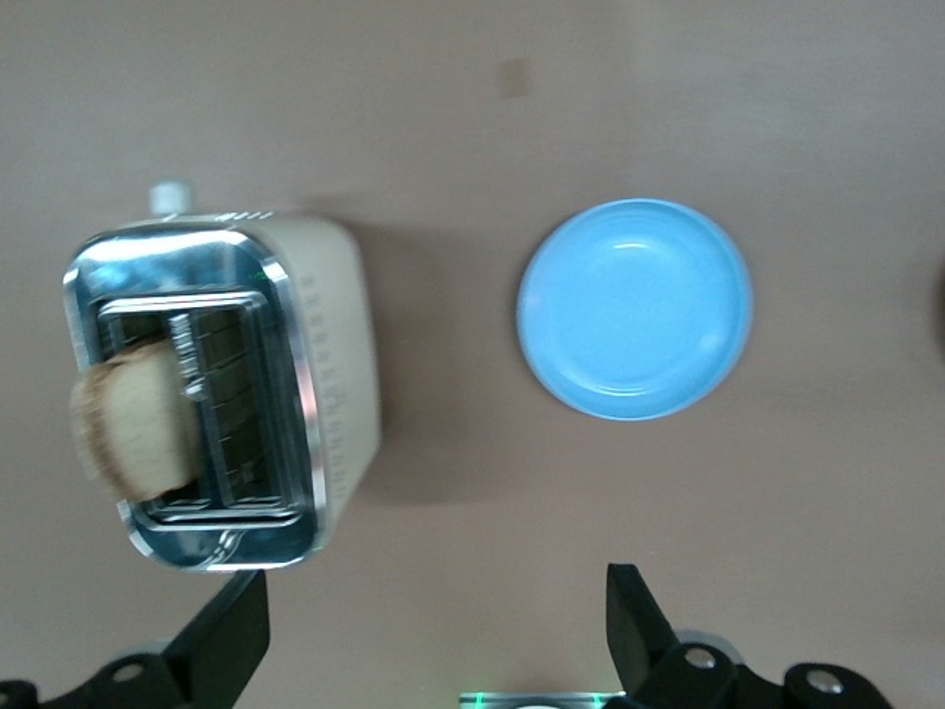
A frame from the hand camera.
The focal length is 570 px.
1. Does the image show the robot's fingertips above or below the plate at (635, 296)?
below
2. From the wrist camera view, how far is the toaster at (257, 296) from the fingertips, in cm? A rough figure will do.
25 cm
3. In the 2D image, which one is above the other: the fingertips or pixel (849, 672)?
the fingertips
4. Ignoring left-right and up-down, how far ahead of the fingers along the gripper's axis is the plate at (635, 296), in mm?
361 mm
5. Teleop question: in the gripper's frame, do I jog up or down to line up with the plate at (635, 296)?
up
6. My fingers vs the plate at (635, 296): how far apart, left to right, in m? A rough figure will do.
right: 0.15 m
